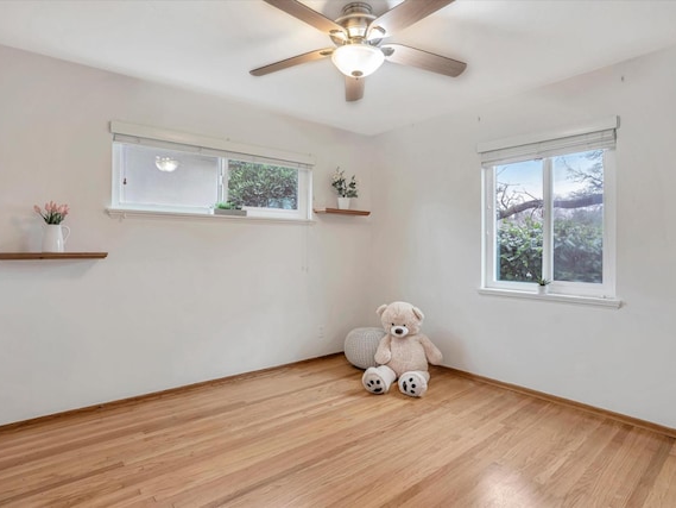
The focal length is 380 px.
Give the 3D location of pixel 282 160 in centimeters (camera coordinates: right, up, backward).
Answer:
(-53, 90, -362)

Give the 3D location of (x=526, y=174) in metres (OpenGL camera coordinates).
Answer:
(1.57, 0.66, -3.21)

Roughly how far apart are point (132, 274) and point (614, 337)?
346 cm

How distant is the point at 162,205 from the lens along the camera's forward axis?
3015mm

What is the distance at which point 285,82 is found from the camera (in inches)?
114

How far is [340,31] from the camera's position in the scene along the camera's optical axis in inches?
75.1

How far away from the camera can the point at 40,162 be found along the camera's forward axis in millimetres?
2456

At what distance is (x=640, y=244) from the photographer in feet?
8.40

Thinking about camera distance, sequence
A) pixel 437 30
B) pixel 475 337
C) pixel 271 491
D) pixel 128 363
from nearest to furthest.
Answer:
pixel 271 491 < pixel 437 30 < pixel 128 363 < pixel 475 337

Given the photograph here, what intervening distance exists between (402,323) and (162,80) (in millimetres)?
2755

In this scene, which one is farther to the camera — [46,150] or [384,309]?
[384,309]

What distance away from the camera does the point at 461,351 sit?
3.53m

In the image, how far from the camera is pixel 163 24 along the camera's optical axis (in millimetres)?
2129

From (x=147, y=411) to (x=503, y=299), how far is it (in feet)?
9.51

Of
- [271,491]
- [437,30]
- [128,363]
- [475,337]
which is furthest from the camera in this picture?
[475,337]

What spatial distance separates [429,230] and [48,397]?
11.0 ft

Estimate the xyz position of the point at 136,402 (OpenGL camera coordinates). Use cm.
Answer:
(-151, -111, -280)

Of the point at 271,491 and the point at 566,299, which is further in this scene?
the point at 566,299

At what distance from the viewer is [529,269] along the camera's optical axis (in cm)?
319

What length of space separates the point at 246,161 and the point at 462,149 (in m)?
1.97

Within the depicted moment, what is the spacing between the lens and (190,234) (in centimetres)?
309

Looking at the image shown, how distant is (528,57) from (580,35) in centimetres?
32

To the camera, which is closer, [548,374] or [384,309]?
[548,374]
